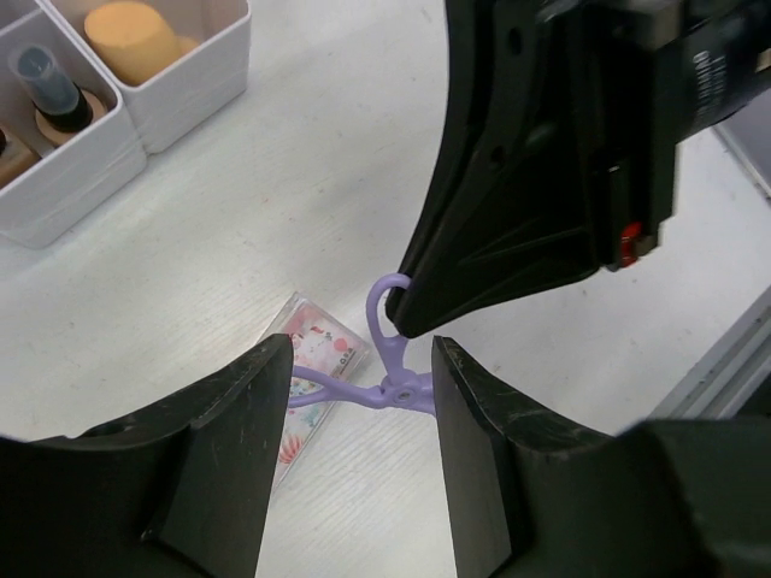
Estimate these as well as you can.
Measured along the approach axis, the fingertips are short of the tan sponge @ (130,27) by 181 millimeters.
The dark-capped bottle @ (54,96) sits 201 millimeters from the gripper's fingertips.
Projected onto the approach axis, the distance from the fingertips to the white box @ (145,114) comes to 165 millimeters.
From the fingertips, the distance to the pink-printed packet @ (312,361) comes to 155 millimeters.
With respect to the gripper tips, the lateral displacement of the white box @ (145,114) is 128 millimeters left.
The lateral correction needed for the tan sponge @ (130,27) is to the left.
